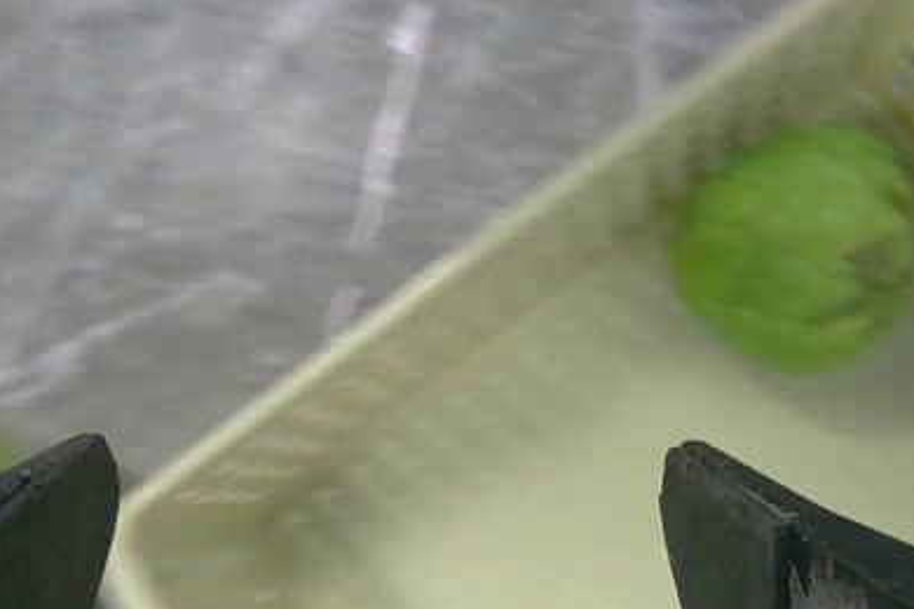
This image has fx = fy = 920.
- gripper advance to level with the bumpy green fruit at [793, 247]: 9.4 cm
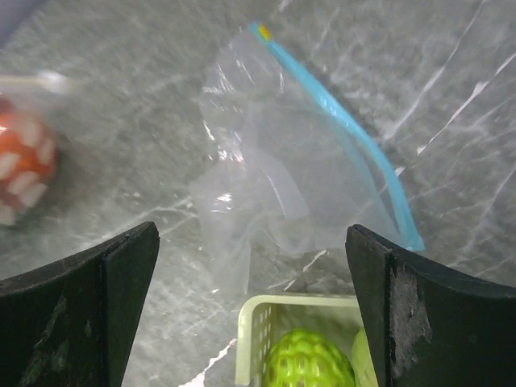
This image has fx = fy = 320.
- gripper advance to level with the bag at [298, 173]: 14.3 cm
